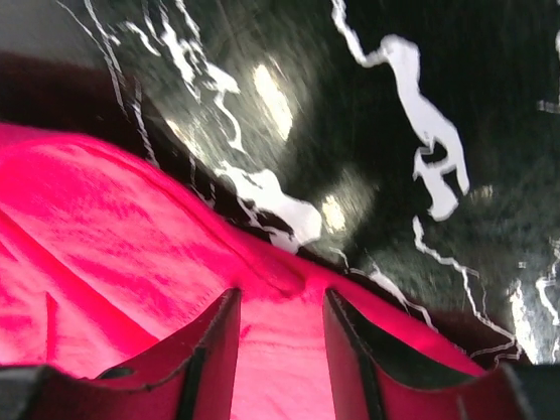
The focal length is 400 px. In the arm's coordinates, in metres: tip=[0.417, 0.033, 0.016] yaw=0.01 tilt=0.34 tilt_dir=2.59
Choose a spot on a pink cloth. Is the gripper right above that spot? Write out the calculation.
Pink cloth: at (90, 256)
Going straight down, the gripper lands at: (282, 292)
Offset right in the picture ≈ -0.073 m
Offset up in the picture ≈ 0.012 m
Picture right, in the arm's axes = (cos(yaw), sin(yaw)) = (cos(0.01), sin(0.01)) = (1.000, 0.010)
Picture up, in the arm's axes = (-sin(yaw), cos(yaw)) = (-0.010, 1.000)
Move = offset right * picture right + offset up * picture up = -0.073 * (1.000, 0.010) + 0.012 * (-0.010, 1.000) = (-0.073, 0.011) m
Target = tip + move = (0.417, 0.033) + (-0.073, 0.011) = (0.344, 0.044) m
Distance to move = sqrt((-0.073)^2 + 0.011^2) = 0.074 m
Lined up (within 0.02 m)? 0.074 >= 0.02, so no
